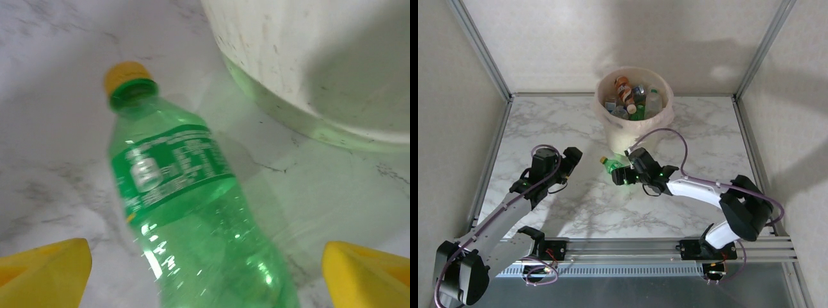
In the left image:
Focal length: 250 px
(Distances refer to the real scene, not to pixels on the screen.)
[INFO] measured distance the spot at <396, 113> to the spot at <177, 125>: 9.1 cm
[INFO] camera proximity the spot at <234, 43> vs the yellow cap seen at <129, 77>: the spot at <234, 43>
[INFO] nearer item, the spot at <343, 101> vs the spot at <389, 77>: the spot at <389, 77>
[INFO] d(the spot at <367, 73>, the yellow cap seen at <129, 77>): 11.6 cm
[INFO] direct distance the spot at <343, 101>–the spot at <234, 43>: 5.4 cm
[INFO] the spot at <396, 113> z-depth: 8.9 cm
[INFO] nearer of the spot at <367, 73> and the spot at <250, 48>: the spot at <367, 73>
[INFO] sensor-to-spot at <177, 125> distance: 12.7 cm
